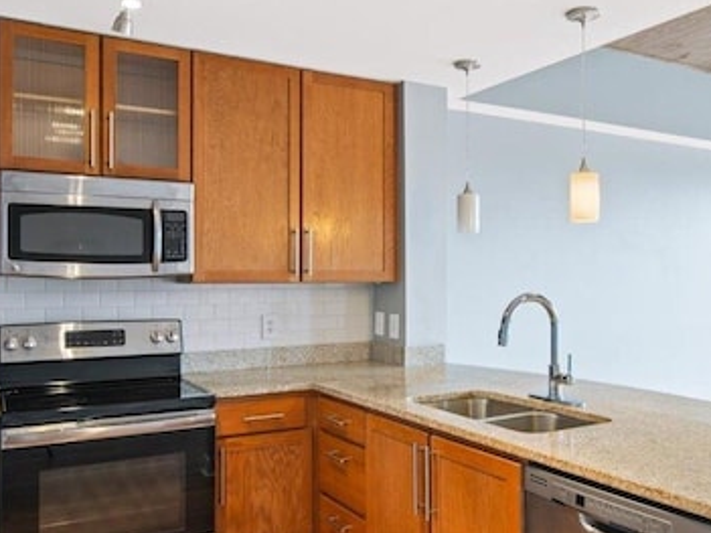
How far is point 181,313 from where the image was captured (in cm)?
350

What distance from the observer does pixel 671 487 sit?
1570 mm

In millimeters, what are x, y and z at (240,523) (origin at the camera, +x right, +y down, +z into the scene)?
(-470, 1056, 3041)

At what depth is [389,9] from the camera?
2700mm

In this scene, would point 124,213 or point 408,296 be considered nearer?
point 124,213

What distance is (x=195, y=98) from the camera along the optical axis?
323 cm

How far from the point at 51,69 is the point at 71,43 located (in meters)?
0.13

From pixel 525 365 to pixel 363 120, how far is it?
1787 mm

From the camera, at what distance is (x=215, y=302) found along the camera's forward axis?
141 inches

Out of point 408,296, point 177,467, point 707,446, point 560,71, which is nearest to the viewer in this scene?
point 707,446

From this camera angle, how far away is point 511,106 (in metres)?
4.31

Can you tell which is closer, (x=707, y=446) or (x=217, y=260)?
(x=707, y=446)

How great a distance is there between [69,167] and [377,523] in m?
1.83

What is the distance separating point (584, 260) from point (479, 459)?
279 centimetres

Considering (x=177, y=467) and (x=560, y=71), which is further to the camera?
(x=560, y=71)

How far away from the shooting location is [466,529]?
2.22m

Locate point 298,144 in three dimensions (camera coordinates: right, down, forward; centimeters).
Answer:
(-26, -57, 346)

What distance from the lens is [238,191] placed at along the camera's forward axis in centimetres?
333

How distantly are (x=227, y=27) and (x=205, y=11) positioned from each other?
180 millimetres

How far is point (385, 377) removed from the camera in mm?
3280

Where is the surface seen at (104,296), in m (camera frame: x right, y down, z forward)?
(-1.11, 0.14, 3.33)

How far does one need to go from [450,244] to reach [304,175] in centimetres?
105

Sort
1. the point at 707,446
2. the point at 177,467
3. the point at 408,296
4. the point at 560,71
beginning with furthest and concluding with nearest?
the point at 560,71 > the point at 408,296 > the point at 177,467 > the point at 707,446
